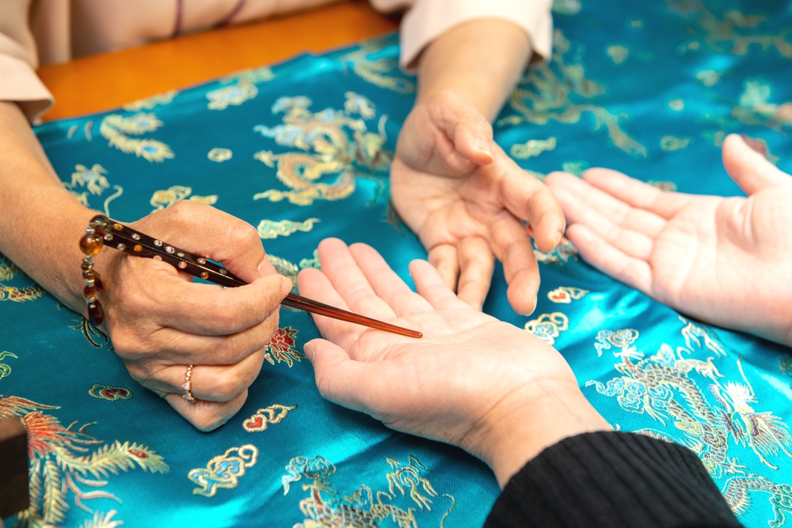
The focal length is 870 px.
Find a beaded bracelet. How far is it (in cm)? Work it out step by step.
Location: (89, 271)
Edge pixels: (93, 325), (94, 217)
Apparent span = sqrt((94 - 93)^2 + (325 - 217)^2) = 108 px
Actual span: about 6.0 cm
Depth = focal length * actual span / apparent span = 870 * 6.0 / 108 = 48.3 cm
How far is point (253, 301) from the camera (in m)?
0.48
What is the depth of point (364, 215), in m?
0.71
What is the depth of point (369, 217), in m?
0.71
